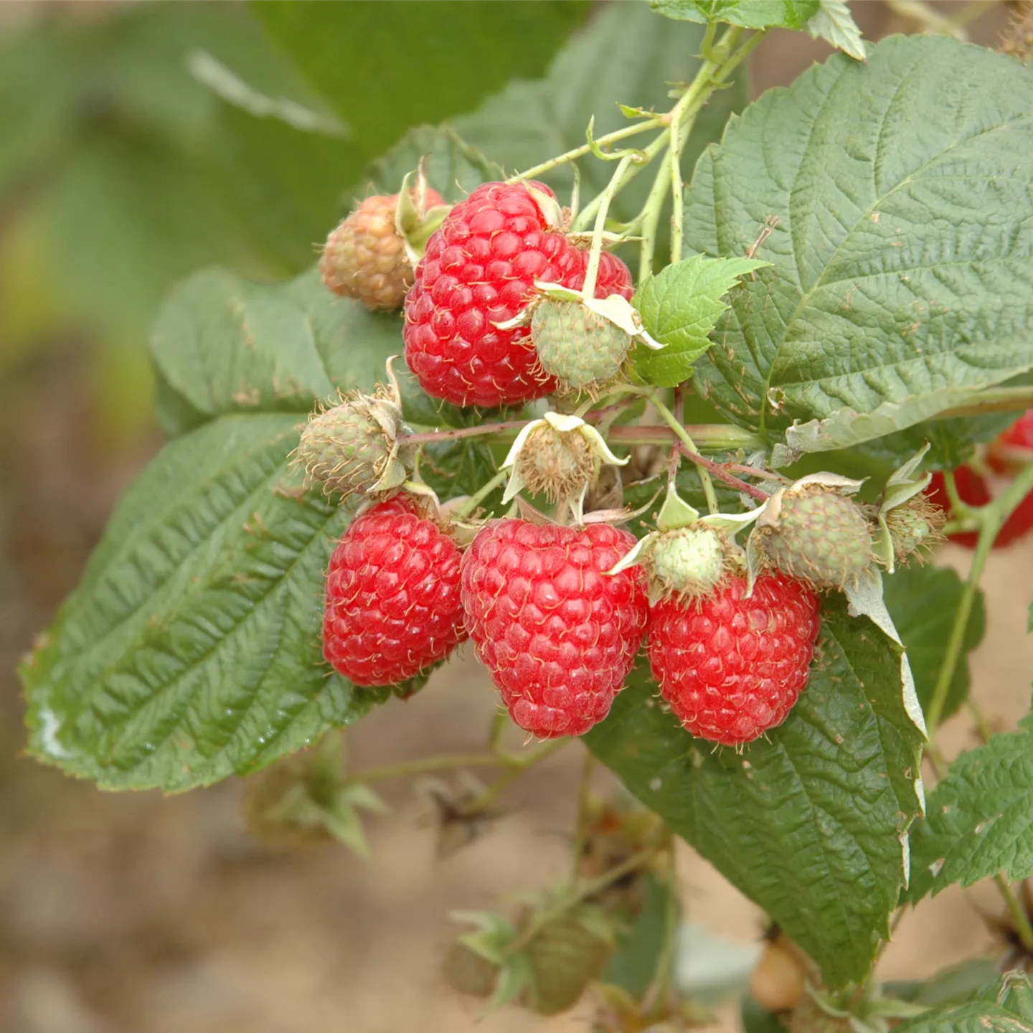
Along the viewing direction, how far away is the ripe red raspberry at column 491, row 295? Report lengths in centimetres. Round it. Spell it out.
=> seventeen centimetres
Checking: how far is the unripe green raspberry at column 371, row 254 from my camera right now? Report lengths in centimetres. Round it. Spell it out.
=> nineteen centimetres
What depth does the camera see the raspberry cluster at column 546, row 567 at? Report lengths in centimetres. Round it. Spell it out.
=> seventeen centimetres
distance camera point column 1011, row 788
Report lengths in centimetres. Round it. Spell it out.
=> nineteen centimetres
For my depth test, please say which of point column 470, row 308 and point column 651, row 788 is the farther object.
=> point column 651, row 788
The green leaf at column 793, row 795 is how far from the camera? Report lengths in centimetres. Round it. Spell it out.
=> nineteen centimetres
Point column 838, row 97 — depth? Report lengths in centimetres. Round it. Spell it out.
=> nineteen centimetres
